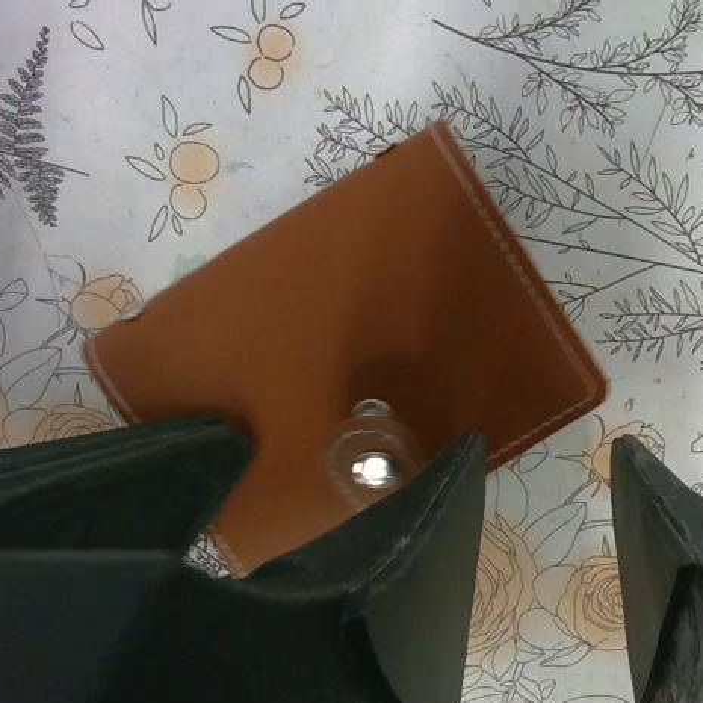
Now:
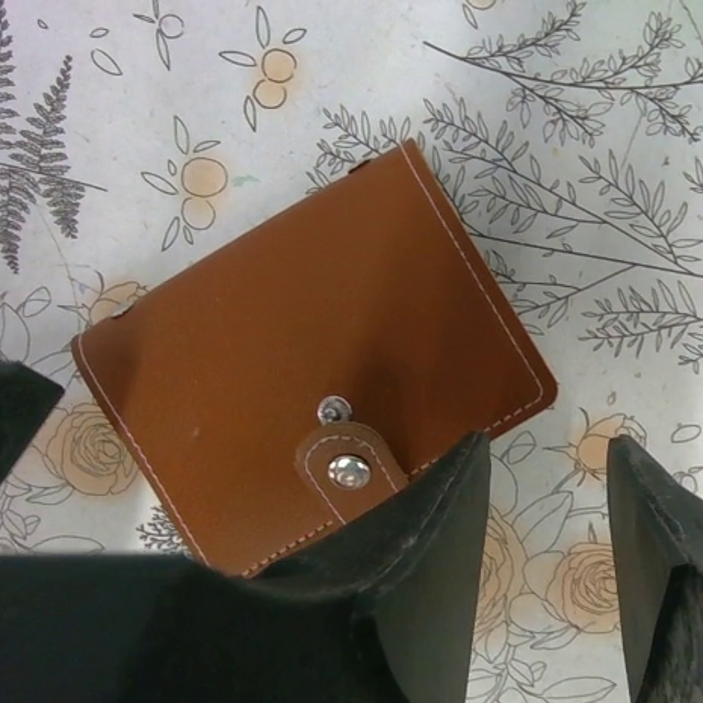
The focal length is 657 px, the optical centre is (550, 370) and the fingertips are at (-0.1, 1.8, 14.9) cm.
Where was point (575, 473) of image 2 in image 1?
[589, 483]
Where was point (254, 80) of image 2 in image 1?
[249, 58]
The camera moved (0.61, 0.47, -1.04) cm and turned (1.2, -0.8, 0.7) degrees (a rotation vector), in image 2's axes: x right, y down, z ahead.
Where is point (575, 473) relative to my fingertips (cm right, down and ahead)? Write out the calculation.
In image 1: (589, 483)
Lens distortion: small
With the camera's turn undone = (589, 483) rotated by (-1.2, 0.8, -0.7) degrees = (600, 497)
Shift in x = 600 - 575 = 25 px
Pixels from centre = 600 - 550 = 50 px
Depth = (focal length * move right - pixels from centre * move ahead) / shift = (657 * 0.61 - 50 * (-1.04)) / 25 = (400.77 - (-52)) / 25 = 452.77 / 25 = 18.1 cm
Right of the camera = (x - centre x) * depth / focal length = (575 - 550) * 18.1 / 657 = 0.7 cm
Down from the camera = (y - centre y) * depth / focal length = (473 - 370) * 18.1 / 657 = 2.8 cm
Offset = (right, down, depth) - fingertips = (0.7, 2.8, 18.1) - (-0.1, 1.8, 14.9) = (0.8, 1.0, 3.2) cm
Would closing now pinch that exact spot? no
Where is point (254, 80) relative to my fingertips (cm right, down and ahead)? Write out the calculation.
In image 1: (249, 58)
Lens distortion: small
With the camera's turn undone = (249, 58) rotated by (-1.2, 0.8, -0.7) degrees = (259, 80)
Shift in x = 259 - 254 = 5 px, too small to triangulate
Estimated depth ≈ 17.7 cm
Right of the camera ≈ -8.1 cm
Down from the camera ≈ -7.9 cm
Offset = (right, down, depth) - fingertips = (-8.1, -7.9, 17.7) - (-0.1, 1.8, 14.9) = (-8.0, -9.7, 2.8) cm
Would closing now pinch that exact spot? no
